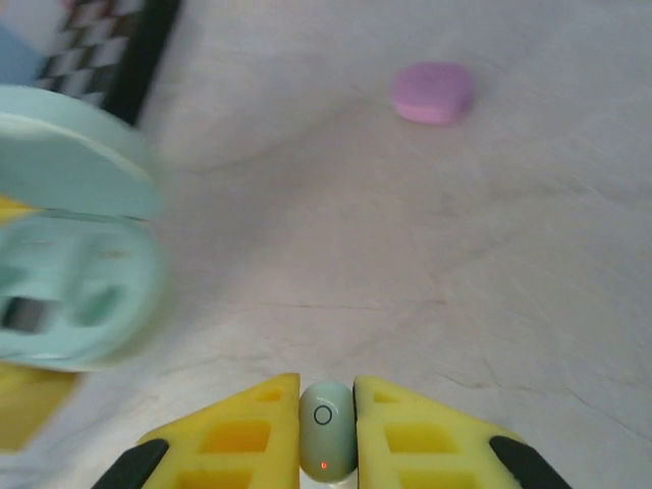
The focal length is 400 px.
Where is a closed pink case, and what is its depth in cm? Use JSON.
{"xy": [433, 92], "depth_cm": 28.5}
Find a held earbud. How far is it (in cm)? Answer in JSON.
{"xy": [326, 438], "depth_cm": 7.9}
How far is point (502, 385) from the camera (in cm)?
22.7
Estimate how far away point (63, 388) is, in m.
0.106
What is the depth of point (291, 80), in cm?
38.5
